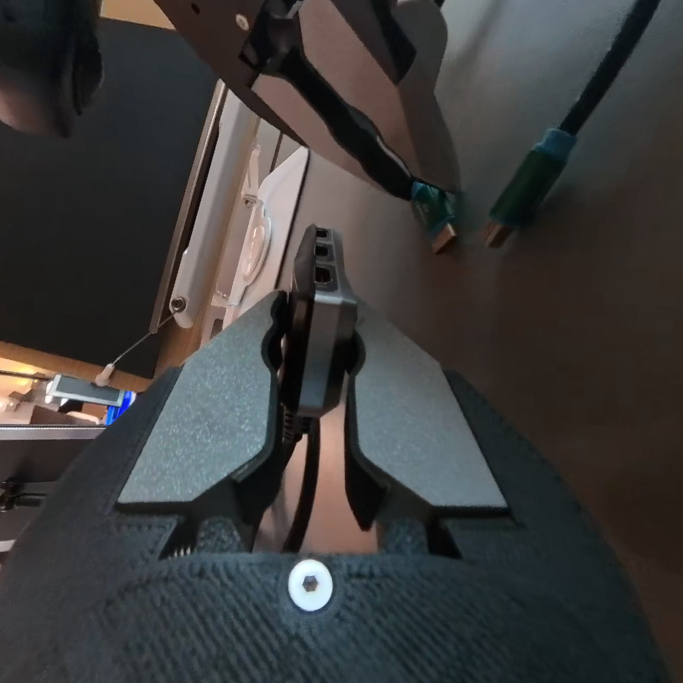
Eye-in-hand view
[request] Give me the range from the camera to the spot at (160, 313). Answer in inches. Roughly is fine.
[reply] 11 in
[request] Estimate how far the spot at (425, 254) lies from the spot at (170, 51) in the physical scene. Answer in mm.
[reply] 290 mm
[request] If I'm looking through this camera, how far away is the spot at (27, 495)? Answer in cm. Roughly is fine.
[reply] 60 cm
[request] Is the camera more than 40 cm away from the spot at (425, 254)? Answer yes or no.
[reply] no
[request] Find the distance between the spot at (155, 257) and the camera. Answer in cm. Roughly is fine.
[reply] 28 cm
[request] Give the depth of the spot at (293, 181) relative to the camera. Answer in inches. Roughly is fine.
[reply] 15 in
